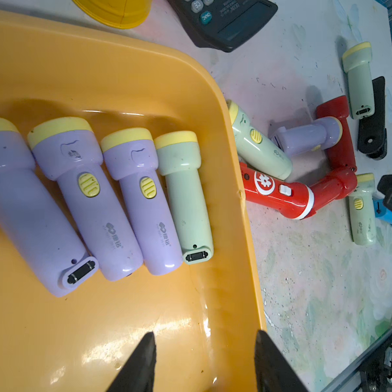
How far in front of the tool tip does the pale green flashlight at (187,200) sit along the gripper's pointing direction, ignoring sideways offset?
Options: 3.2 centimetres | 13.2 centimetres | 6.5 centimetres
13.2 centimetres

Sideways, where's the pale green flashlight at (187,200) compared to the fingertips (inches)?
Left 0.7 inches.

